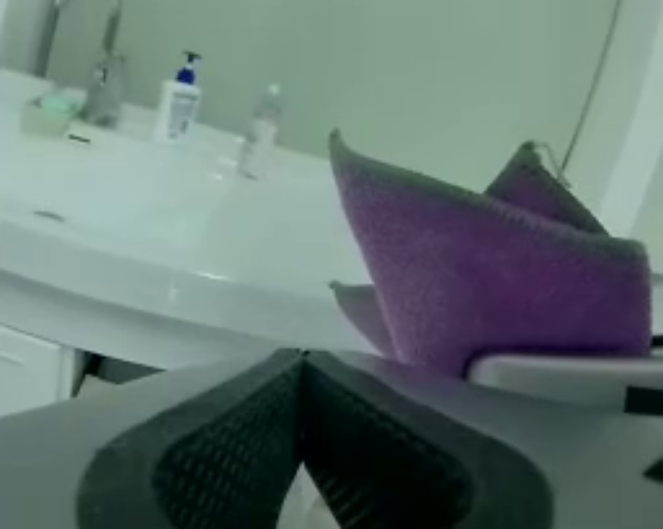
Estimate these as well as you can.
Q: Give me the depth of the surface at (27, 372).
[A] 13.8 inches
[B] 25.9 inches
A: A
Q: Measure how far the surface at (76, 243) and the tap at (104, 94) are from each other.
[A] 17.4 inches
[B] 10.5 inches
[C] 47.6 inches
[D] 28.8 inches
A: A
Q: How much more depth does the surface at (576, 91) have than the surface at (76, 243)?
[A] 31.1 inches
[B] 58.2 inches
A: A
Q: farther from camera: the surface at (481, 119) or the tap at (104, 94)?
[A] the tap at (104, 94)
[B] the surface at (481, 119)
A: B
